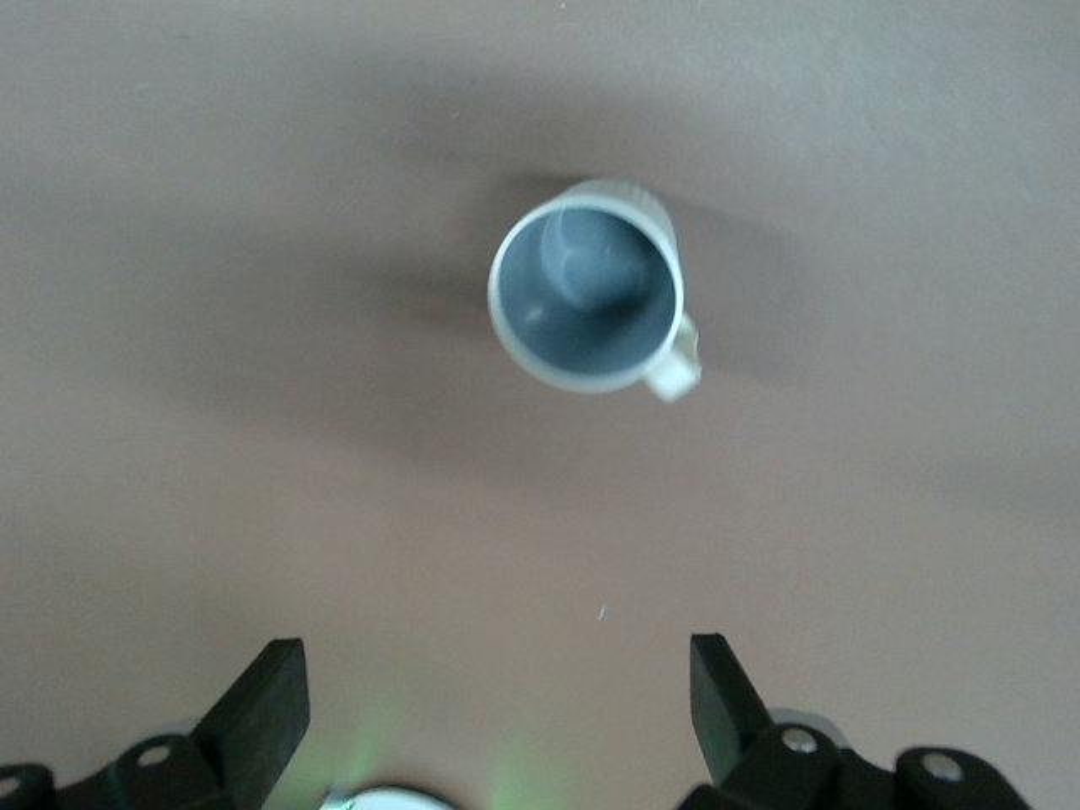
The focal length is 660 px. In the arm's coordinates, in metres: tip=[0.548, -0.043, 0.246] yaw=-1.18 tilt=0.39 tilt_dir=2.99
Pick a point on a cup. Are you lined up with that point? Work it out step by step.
Cup: at (589, 289)
Spot straight below the gripper: (605, 335)
Error right in the image ~ -0.008 m
Error up in the image ~ 0.028 m
Image right, in the arm's axes = (cos(yaw), sin(yaw)) = (cos(-1.18), sin(-1.18)) = (0.381, -0.925)
Image up, in the arm's axes = (-sin(yaw), cos(yaw)) = (0.925, 0.381)
Move = error right * image right + error up * image up = -0.008 * (0.381, -0.925) + 0.028 * (0.925, 0.381) = (0.023, 0.018) m
New position = tip + move = (0.548, -0.043) + (0.023, 0.018) = (0.571, -0.025) m
Length of the move = sqrt(0.023**2 + 0.018**2) = 0.029 m
Lined up (within 0.02 m)? 0.029 >= 0.02, so no
